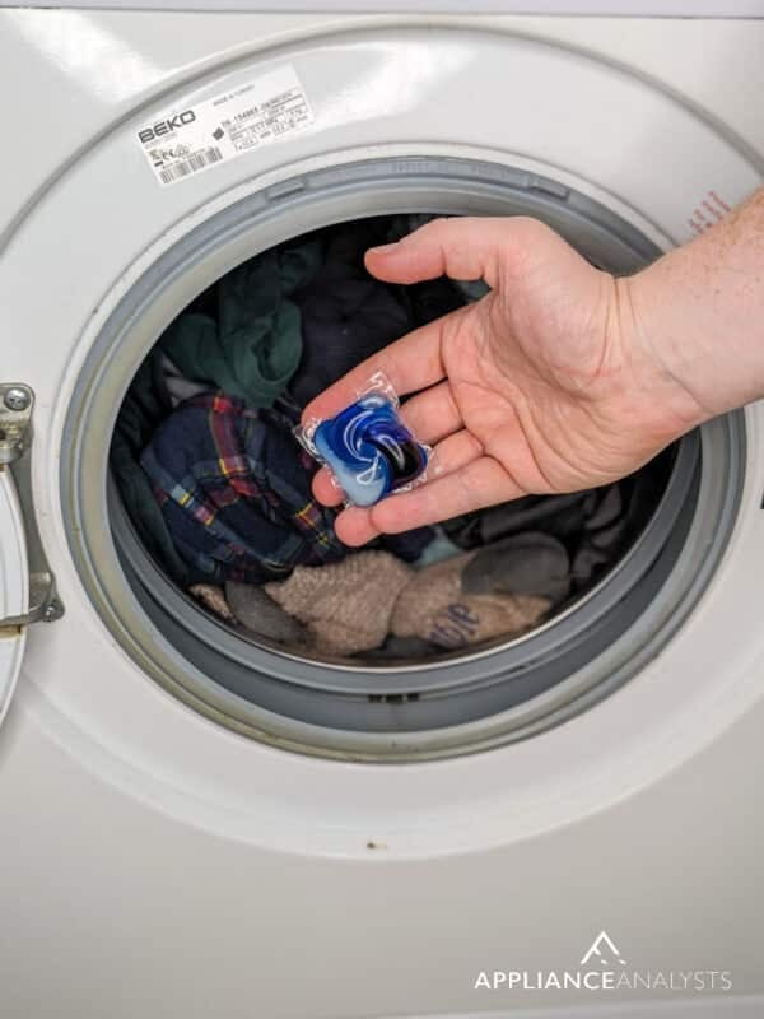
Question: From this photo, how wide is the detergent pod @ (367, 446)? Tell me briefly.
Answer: 0.045 m or so.

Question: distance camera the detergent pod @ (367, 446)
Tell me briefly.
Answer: 0.707 m from the camera.

